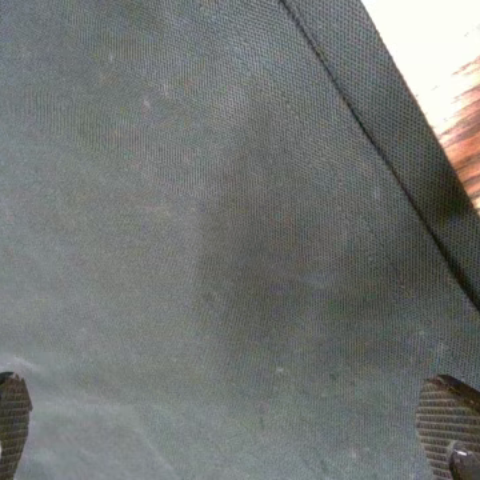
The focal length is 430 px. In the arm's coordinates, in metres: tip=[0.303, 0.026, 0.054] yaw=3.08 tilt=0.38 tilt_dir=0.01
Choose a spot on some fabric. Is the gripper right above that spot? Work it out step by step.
Fabric: pixel (136, 208)
Where the gripper would land: (292, 264)
Gap right in the image ≈ -0.062 m
Gap up in the image ≈ 0.011 m
Image right, in the arm's axes = (cos(yaw), sin(yaw)) = (cos(3.08), sin(3.08)) = (-0.998, 0.062)
Image up, in the arm's axes = (-sin(yaw), cos(yaw)) = (-0.062, -0.998)
Move = gap right × image right + gap up × image up = -0.062 × (-0.998, 0.062) + 0.011 × (-0.062, -0.998) = (0.061, -0.015) m
New position = tip + move = (0.303, 0.026) + (0.061, -0.015) = (0.364, 0.011) m
Length of the move = √(0.061² + (-0.015)²) = 0.063 m
Lined up (within 0.02 m)? 0.063 ≥ 0.02, so no
